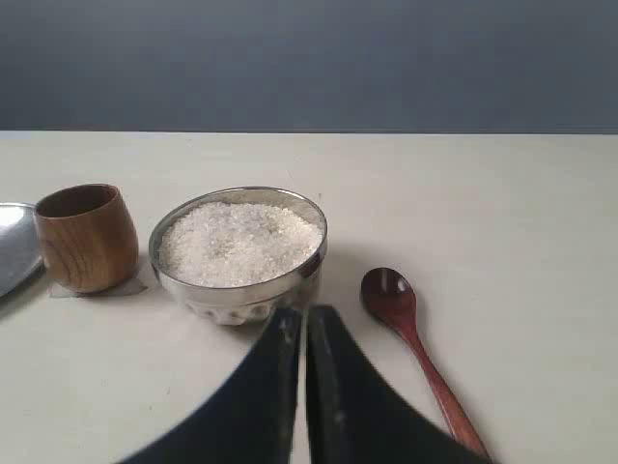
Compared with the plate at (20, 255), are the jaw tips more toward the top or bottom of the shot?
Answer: The jaw tips are closer to the bottom edge than the plate at (20, 255).
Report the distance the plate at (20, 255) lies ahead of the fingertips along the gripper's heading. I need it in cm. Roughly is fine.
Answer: The plate at (20, 255): 32cm.
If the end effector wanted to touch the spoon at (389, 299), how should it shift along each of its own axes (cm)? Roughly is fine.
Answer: You'd move 7cm right, 12cm down and 22cm forward.
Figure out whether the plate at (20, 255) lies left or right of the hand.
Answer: Left, no doubt.
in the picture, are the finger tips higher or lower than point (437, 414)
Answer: The finger tips are higher in the picture.
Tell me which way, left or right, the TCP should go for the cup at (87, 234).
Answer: Easy: left.
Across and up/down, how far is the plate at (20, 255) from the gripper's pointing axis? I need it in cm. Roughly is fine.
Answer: The gripper should go 27cm left and 13cm down.
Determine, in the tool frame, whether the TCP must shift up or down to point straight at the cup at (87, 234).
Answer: The gripper should go down.
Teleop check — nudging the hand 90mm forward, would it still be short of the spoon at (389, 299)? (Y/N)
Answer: Y
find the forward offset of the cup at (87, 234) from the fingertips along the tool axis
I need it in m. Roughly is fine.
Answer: The cup at (87, 234) is 0.25m ahead.
